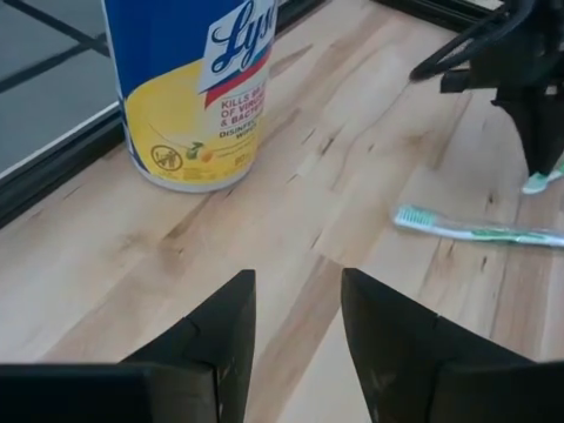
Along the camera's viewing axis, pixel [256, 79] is 0.25 metres out.
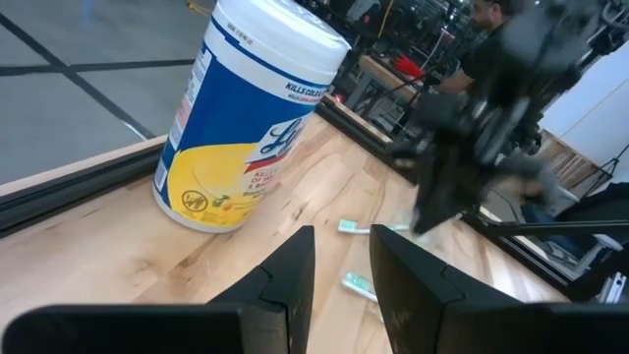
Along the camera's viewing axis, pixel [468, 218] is 0.72 metres out.
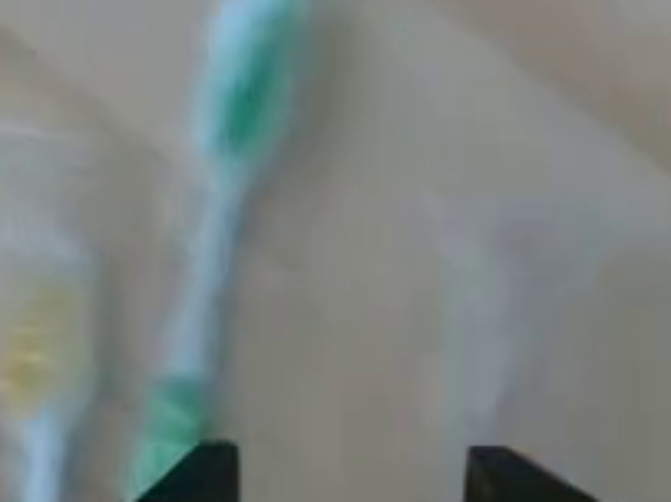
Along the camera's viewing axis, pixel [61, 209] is 0.18 metres out.
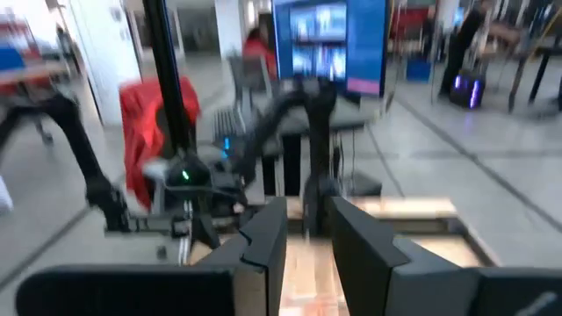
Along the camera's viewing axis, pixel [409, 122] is 4.12 metres out.
